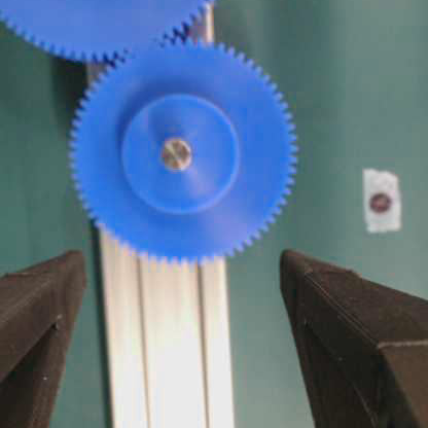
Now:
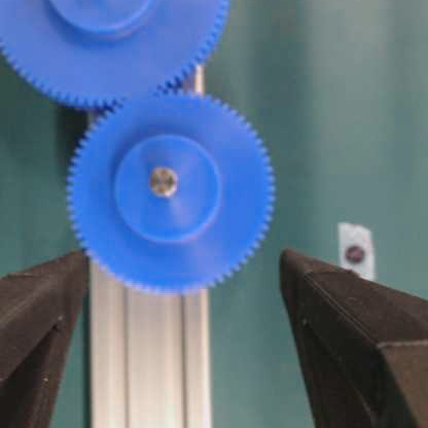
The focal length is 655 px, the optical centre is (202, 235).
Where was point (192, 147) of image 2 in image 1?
[206, 108]
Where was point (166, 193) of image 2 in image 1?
[179, 168]
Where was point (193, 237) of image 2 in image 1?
[210, 207]
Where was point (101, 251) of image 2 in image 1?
[110, 221]
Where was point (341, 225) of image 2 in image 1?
[366, 171]
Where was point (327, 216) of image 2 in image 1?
[352, 163]
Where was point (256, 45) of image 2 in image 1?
out of view
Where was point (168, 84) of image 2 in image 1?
[175, 32]
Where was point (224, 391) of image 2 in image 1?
[245, 348]
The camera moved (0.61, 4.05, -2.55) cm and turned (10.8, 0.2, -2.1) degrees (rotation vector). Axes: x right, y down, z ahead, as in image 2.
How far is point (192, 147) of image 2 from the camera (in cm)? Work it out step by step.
Same point in image 1: (206, 108)
Lens distortion: small
With the camera's turn undone = (206, 108) rotated by (-10.8, -0.2, 2.1) degrees = (206, 233)
Parallax in y = 233 − 147 = 86 px
Pixels from centre = 233 − 235 = -2 px
Depth = (focal length × move down − pixels from centre × move ahead) / parallax = (655 × 4.05 − (-2) × (-2.55)) / 86 = (2652.75 − 5.1) / 86 = 2647.65 / 86 = 30.8 cm
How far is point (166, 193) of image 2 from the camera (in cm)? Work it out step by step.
Same point in image 1: (179, 168)
Lens distortion: small
With the camera's turn undone = (179, 168) rotated by (-10.8, -0.2, 2.1) degrees = (177, 291)
Parallax in y = 291 − 193 = 98 px
Pixels from centre = 291 − 235 = 56 px
Depth = (focal length × move down − pixels from centre × move ahead) / parallax = (655 × 4.05 − 56 × (-2.55)) / 98 = (2652.75 − (-142.8)) / 98 = 2795.55 / 98 = 28.5 cm
